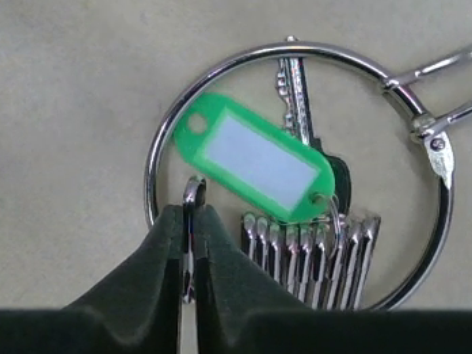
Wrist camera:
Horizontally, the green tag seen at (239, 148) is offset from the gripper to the right.
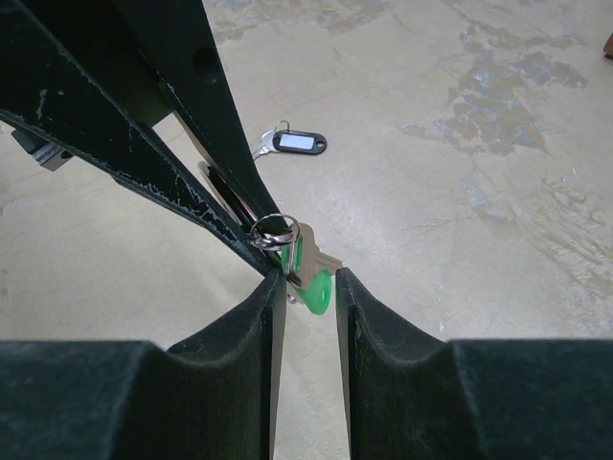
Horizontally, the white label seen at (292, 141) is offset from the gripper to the left.
